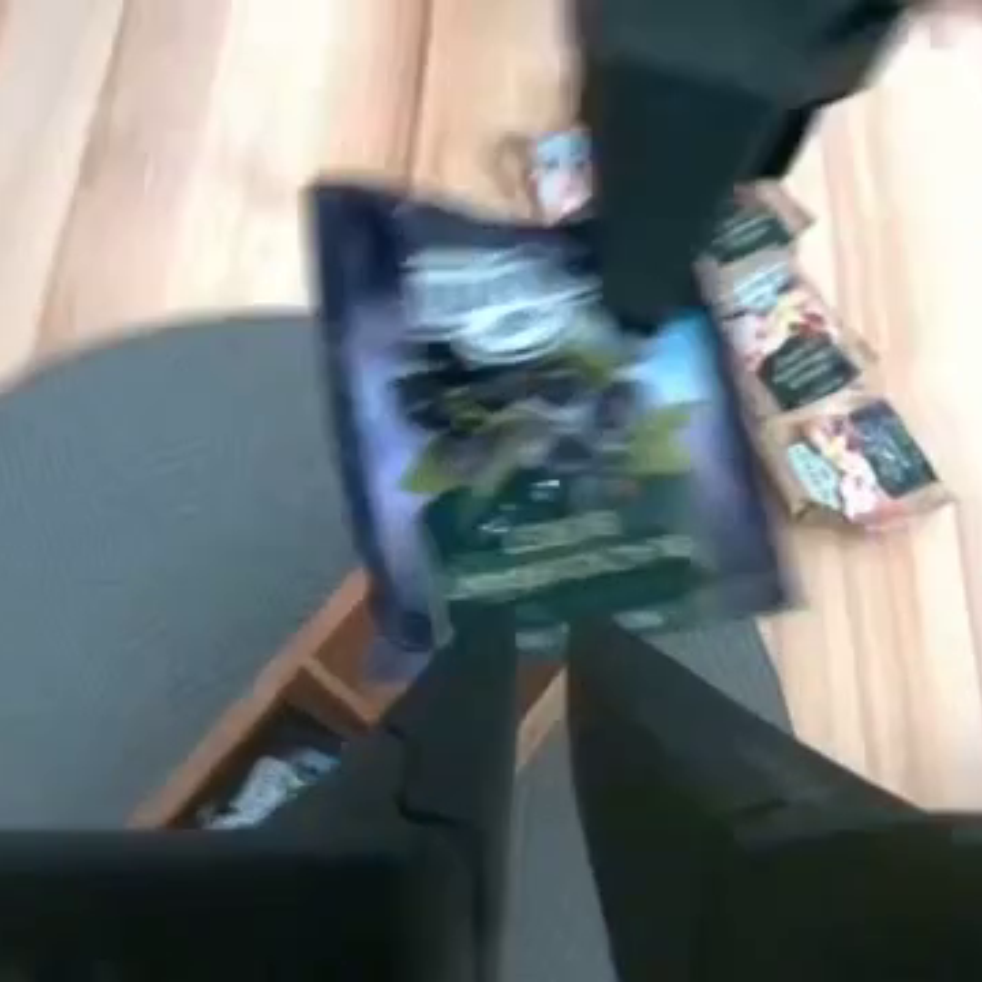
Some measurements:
<question>Is the closest approach of the TCP's axis to the dark navy square tea sachet at (546, 465) within 1 inch? True or false?</question>
<answer>True</answer>
<question>What's the forward offset of the dark navy square tea sachet at (546, 465) from the fingertips along the tool axis? Measure in inches.</question>
<answer>1.2 inches</answer>
